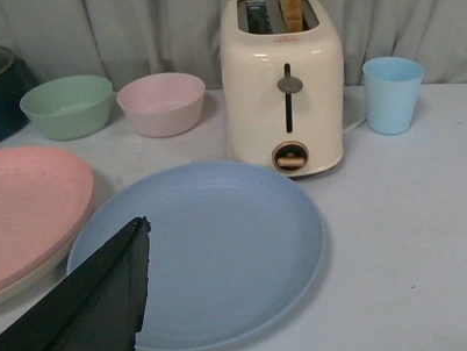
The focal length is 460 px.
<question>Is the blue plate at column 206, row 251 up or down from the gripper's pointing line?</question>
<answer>It's down in the gripper's frame.</answer>
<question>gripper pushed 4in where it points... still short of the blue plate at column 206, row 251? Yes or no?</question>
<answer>yes</answer>
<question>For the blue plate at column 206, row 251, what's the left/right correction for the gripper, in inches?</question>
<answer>Should be 3in left.</answer>
